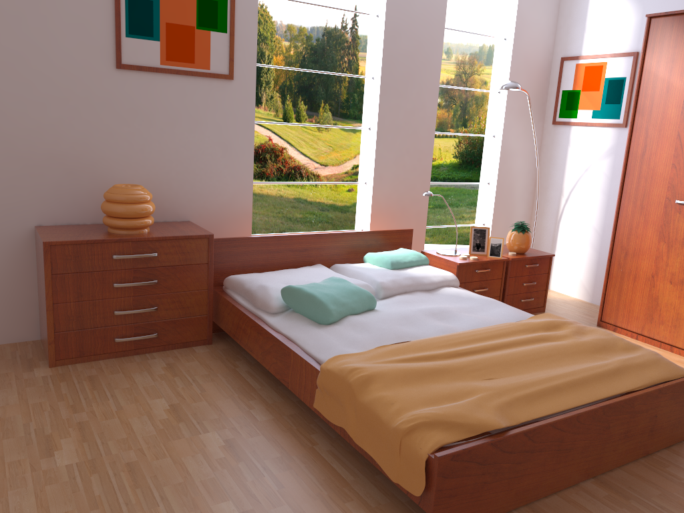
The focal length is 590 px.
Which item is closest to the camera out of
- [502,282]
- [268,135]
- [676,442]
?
[676,442]

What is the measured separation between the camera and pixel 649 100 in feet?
11.9

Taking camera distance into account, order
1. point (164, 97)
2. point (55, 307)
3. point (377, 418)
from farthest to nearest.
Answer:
point (164, 97) > point (55, 307) > point (377, 418)

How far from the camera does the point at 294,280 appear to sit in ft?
10.5

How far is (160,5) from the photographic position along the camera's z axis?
3.13m

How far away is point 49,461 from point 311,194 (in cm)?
437

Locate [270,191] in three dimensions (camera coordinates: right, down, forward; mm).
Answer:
(-719, -658, 5983)

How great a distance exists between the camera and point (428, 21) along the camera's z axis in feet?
13.3

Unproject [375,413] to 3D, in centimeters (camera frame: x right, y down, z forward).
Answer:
(11, 53, 200)

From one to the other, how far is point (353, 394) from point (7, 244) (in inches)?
79.8

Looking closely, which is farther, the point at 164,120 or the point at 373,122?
the point at 373,122

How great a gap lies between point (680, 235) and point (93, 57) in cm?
343

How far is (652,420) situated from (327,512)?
1358mm

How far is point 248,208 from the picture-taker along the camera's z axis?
3652mm

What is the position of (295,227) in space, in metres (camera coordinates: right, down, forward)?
(-0.49, -0.30, 6.19)

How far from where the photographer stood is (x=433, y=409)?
1956mm

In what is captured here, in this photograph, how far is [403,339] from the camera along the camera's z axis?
2659 millimetres

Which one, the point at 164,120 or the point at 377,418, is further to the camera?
the point at 164,120

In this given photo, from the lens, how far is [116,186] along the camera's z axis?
2981 millimetres

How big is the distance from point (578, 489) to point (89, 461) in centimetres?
176

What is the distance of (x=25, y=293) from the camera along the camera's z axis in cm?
310

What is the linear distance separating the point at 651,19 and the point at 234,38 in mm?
2500

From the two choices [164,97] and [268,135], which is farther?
[268,135]
